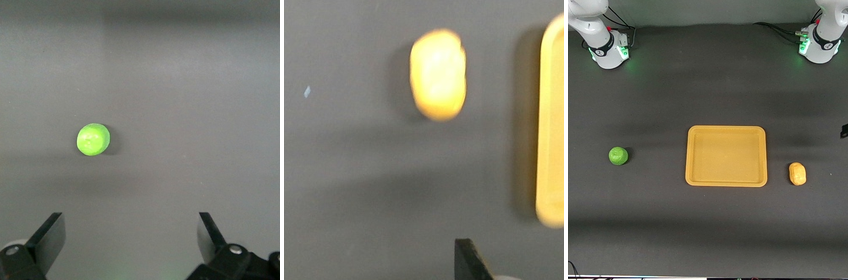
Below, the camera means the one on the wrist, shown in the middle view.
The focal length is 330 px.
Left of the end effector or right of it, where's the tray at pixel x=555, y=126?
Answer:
Right.
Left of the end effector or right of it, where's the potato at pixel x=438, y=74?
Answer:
Right.
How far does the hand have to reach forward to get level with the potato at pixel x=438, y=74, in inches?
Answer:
About 7.5in along the axis.
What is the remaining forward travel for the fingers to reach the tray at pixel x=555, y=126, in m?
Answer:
0.266m along the approach axis.
